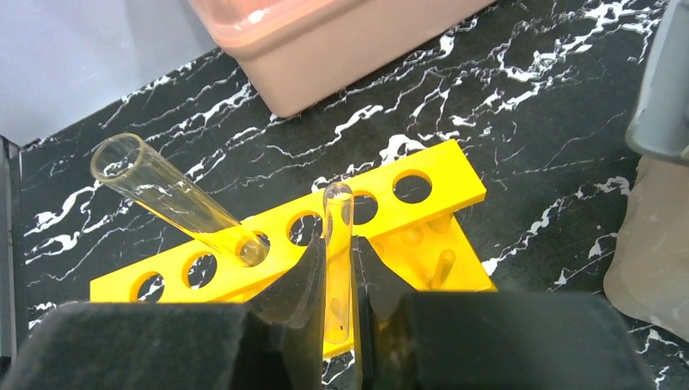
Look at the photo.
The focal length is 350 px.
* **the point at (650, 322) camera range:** 8.6 in
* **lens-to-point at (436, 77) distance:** 13.7 in
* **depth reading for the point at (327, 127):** 13.5 in
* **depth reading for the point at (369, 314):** 2.9 in
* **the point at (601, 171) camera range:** 10.8 in
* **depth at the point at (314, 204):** 7.9 in
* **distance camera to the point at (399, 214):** 7.4 in
